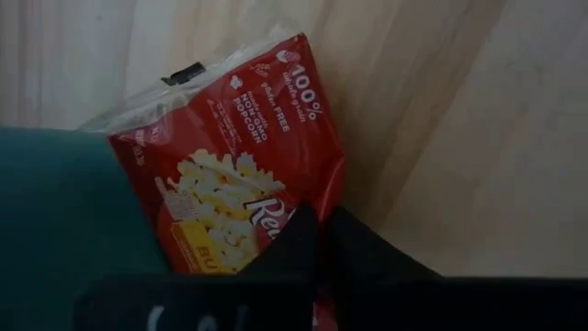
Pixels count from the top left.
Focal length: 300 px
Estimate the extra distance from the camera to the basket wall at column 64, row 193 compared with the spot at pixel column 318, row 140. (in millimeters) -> About 24 mm
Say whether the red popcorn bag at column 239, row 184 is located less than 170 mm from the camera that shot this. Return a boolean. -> True
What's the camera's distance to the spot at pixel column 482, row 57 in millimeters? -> About 86 mm
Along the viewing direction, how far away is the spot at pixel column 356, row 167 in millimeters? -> About 107 mm
